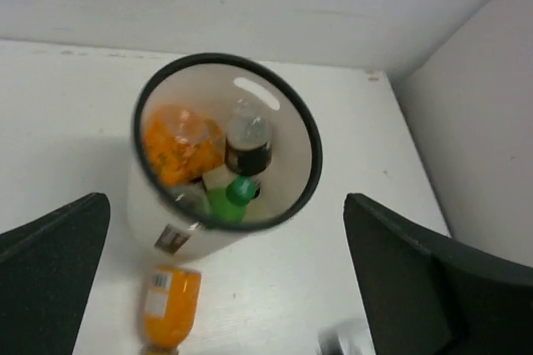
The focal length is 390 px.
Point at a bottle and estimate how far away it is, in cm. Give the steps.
Location: (174, 287)
Opposite edges: (143, 314), (193, 323)
Apparent span = √((193 - 143)² + (323 - 314)²) = 51 px
Actual span ≈ 6.0 cm
Depth = focal length · actual span / apparent span = 390 · 6.0 / 51 = 45.9 cm
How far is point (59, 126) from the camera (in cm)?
57.9
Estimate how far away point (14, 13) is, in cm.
57.0
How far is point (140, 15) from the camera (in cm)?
62.0
